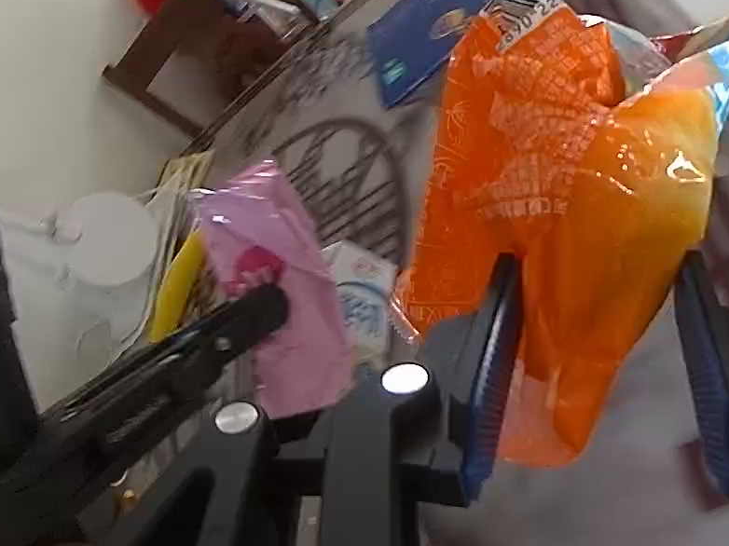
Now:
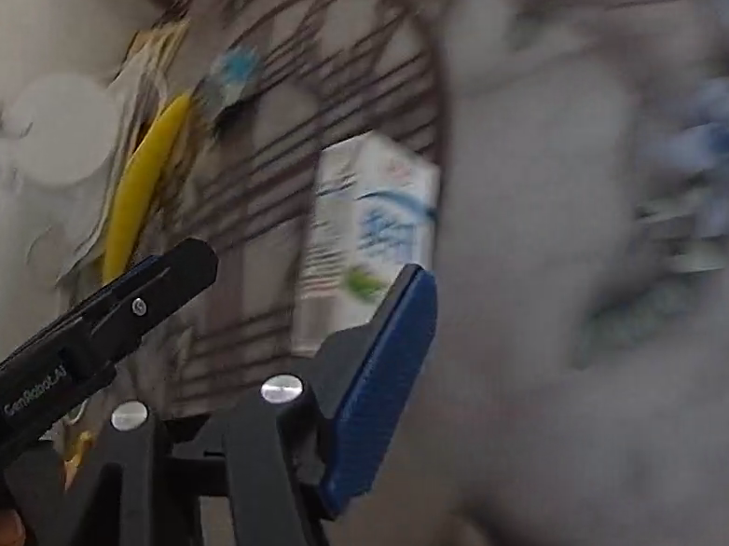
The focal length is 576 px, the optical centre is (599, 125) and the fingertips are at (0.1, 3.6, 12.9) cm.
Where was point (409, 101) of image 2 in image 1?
[381, 217]
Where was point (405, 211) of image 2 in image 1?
[370, 295]
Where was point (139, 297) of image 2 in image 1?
[221, 336]
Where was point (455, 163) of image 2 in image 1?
[409, 262]
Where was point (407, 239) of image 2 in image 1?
[373, 316]
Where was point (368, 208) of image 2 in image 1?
[342, 292]
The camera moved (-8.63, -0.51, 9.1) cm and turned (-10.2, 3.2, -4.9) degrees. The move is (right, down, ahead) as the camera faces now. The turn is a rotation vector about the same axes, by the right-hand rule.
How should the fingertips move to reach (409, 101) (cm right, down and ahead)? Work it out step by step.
In image 1: (381, 217)
Lens distortion: too large to triangulate
Depth ≈ 35.1 cm
Right of the camera ≈ -12.1 cm
Down from the camera ≈ -1.6 cm
Offset = (right, down, depth) - fingertips = (-12.1, -1.6, 35.1) - (0.1, 3.6, 12.9) = (-12.2, -5.2, 22.2) cm
Between the fingers? no
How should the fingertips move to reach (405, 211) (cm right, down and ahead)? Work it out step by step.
In image 1: (370, 295)
Lens distortion: too large to triangulate
Depth ≈ 27.6 cm
Right of the camera ≈ -9.8 cm
Down from the camera ≈ 4.4 cm
Offset = (right, down, depth) - fingertips = (-9.8, 4.4, 27.6) - (0.1, 3.6, 12.9) = (-9.9, 0.8, 14.7) cm
Between the fingers? no
